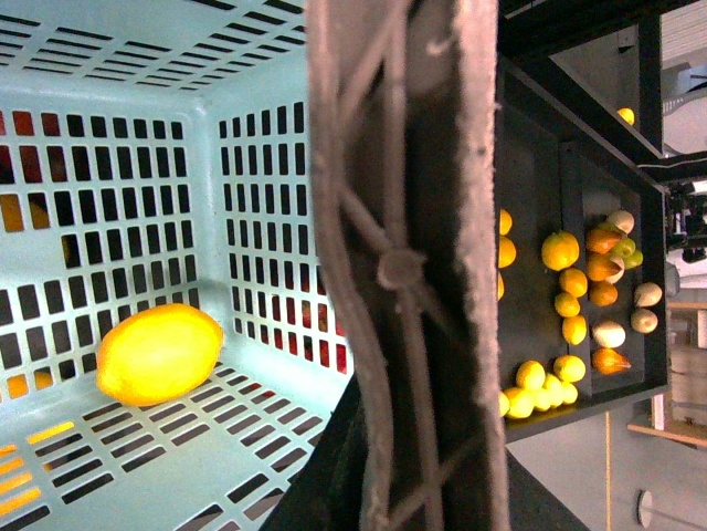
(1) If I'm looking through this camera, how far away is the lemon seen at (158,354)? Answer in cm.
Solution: Looks like 27.8 cm.
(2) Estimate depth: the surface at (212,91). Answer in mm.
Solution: The depth is 308 mm.
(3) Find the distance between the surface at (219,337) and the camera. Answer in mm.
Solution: It's 310 mm away.
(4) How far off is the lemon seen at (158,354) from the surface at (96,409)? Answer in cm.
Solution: Just about 6.6 cm.
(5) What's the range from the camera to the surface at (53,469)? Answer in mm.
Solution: It's about 246 mm away.
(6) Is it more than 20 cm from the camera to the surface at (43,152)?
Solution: yes
